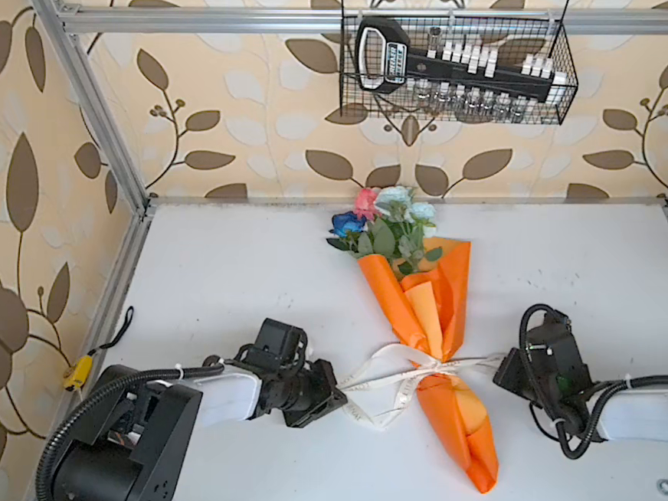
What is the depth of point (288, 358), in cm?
79.6
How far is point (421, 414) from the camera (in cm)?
91.3
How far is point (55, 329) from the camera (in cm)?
97.3
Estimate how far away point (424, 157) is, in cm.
118.7
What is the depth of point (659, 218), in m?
1.210
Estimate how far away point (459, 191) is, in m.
1.247
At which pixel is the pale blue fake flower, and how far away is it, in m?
(404, 221), 1.161 m
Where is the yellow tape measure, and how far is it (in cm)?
(81, 372), 98.2 cm
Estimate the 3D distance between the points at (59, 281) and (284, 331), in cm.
46.8
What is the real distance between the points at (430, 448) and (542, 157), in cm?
64.5
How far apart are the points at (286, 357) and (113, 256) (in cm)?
61.1
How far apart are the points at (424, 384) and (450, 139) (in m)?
0.508
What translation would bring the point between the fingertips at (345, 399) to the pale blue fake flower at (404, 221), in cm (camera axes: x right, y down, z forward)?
11.2, -31.0, 22.3
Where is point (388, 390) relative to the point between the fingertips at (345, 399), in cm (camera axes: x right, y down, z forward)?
7.1, -1.7, -0.5
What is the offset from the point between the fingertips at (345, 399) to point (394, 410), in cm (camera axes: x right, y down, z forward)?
8.1, 1.6, -0.8
